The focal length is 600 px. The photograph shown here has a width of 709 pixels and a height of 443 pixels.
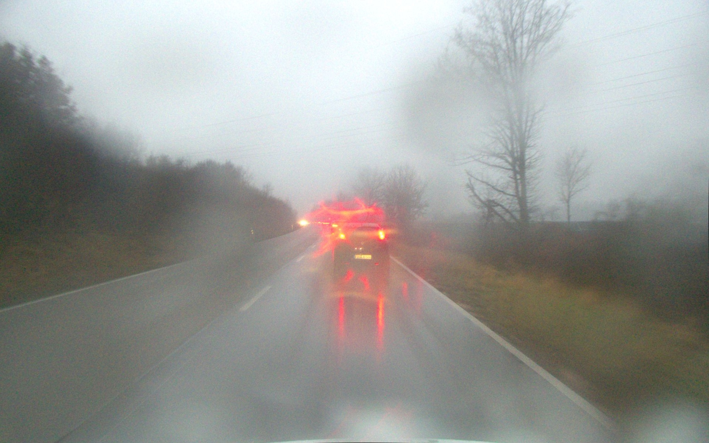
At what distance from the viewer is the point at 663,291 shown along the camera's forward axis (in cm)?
1215

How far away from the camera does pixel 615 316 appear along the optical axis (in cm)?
1072

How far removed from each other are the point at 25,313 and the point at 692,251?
1279cm

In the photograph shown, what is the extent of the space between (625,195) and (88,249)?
1792 cm

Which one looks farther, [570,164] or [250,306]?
[570,164]

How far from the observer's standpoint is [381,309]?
16.6 metres

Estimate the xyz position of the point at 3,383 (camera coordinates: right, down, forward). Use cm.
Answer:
(-342, 151, 571)

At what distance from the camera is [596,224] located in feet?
53.9

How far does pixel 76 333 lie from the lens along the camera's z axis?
8.02 meters

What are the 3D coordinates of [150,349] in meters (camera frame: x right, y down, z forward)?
(-2.50, 1.49, 7.11)

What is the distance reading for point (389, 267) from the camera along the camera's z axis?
16.6 meters

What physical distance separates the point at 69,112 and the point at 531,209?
2400 cm

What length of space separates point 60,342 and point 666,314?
10536 mm

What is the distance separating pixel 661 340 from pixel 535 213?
2586 centimetres

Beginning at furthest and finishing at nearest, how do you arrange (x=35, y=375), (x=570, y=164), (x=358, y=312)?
(x=570, y=164) > (x=358, y=312) > (x=35, y=375)

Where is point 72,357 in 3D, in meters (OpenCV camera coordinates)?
(-3.21, 1.49, 6.66)

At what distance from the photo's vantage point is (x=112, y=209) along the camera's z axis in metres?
26.5

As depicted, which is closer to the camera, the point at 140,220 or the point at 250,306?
the point at 250,306

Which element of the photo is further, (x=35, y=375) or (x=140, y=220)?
(x=140, y=220)

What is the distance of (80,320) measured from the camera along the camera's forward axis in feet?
30.7

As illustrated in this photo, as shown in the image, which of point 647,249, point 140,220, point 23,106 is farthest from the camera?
point 140,220

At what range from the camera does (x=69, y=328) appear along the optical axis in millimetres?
8505

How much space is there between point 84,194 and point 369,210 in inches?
521
